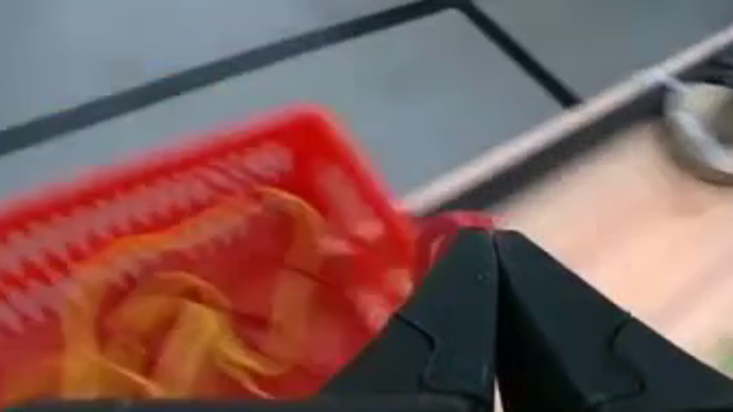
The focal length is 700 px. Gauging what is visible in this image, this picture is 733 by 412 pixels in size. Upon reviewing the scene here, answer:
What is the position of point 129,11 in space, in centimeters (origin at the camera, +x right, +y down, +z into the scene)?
(-62.1, -51.3, 186.5)

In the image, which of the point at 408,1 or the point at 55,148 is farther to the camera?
the point at 408,1

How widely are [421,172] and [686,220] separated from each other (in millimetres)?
1128

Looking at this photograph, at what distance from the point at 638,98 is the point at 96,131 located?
132.5cm

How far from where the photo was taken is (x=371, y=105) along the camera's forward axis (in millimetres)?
1749

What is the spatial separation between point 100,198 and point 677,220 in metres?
0.424

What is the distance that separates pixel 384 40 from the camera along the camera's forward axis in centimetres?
191.0

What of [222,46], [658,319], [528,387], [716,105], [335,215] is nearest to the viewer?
[528,387]

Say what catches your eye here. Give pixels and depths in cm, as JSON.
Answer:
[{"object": "red basket", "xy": [144, 280], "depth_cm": 26.5}]

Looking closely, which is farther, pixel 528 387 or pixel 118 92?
pixel 118 92

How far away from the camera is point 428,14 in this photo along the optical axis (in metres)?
2.001

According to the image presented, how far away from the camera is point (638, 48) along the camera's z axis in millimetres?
2033

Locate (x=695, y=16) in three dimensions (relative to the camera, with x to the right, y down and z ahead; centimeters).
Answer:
(107.9, -62.2, 217.4)

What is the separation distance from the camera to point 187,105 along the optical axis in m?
1.682

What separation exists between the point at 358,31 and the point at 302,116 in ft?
5.625

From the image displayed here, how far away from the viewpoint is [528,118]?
70.40 inches

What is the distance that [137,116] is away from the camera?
1.646m

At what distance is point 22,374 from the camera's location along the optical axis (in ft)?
0.823
